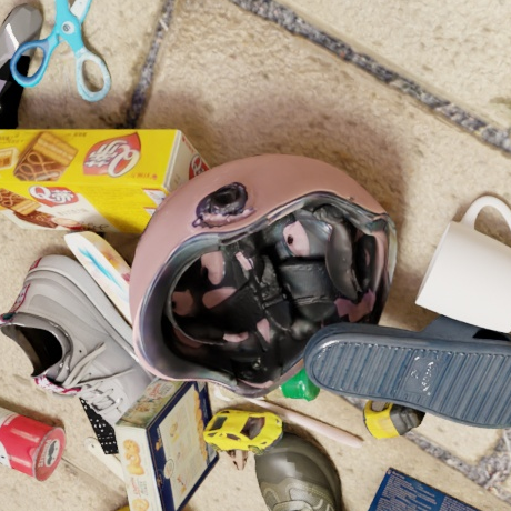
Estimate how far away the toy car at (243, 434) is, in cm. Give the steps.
Edges: (204, 428), (282, 433)
True size across the view ~ 8.7 cm
Size in pixels = sqrt((282 - 204)**2 + (433 - 428)**2) = 78 px
Focal length ~ 1020 px
Depth = focal length * true size / size in pixels = 1020 * 8.7 / 78 = 113.8 cm
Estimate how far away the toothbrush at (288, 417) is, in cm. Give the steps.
Edges: (215, 391), (364, 443)
True size across the view ~ 17.6 cm
Size in pixels = sqrt((364 - 215)**2 + (443 - 391)**2) = 158 px
Depth = focal length * true size / size in pixels = 1020 * 17.6 / 158 = 113.6 cm
